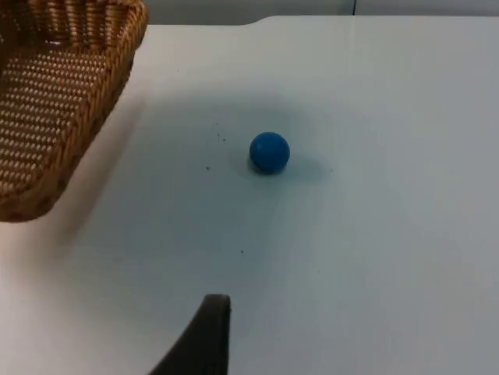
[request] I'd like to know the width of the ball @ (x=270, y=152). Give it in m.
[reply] Just about 0.043 m.
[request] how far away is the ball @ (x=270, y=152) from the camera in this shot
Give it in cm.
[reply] Somewhere near 48.4 cm.
